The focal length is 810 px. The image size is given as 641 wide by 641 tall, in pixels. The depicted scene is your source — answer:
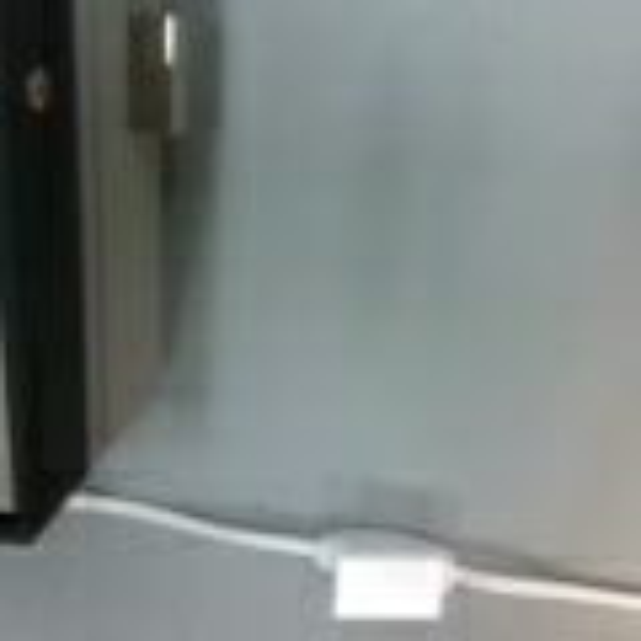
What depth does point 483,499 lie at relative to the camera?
33.9 cm

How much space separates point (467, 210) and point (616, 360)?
8.3 centimetres

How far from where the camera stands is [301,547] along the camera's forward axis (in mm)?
349

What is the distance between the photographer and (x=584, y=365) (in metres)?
0.314

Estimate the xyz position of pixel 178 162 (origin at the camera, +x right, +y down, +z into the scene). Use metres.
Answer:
(-0.062, -0.068, 0.302)

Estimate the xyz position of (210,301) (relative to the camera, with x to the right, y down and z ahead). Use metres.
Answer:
(-0.054, -0.018, 0.322)

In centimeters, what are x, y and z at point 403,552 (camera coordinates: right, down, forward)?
(2.3, 8.4, 33.0)

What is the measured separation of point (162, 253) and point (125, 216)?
47mm

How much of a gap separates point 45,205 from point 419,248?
0.140 m

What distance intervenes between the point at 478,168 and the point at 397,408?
0.331ft

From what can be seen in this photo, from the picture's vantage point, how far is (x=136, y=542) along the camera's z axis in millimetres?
370

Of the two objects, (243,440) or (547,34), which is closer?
(547,34)

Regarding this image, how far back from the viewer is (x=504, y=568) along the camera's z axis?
13.67 inches

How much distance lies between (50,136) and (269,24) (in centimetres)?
10.6

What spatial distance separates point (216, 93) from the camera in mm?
291

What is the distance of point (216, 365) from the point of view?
332 mm

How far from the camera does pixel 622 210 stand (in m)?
0.291

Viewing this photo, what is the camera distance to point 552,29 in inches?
10.75

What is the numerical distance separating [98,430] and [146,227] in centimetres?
7.3

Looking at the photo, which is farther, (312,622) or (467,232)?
(312,622)
